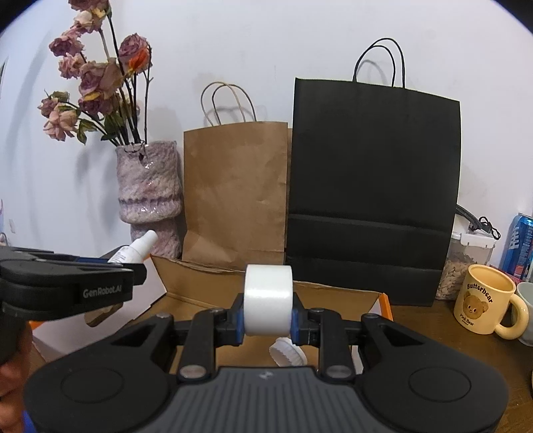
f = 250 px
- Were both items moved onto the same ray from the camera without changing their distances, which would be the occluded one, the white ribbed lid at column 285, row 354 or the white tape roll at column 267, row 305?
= the white ribbed lid
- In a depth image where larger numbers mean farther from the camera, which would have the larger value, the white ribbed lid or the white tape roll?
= the white ribbed lid
